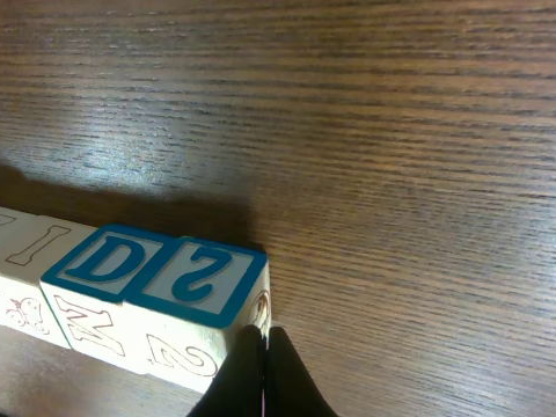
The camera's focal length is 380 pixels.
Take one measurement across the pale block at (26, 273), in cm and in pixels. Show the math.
Actual span ≈ 3.9 cm
Edges: (14, 328), (39, 215)
Span in the image = sqrt((39 - 14)^2 + (328 - 215)^2) = 116 px
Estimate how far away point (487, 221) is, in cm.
8.0
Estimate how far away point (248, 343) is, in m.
0.081
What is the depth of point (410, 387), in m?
0.115
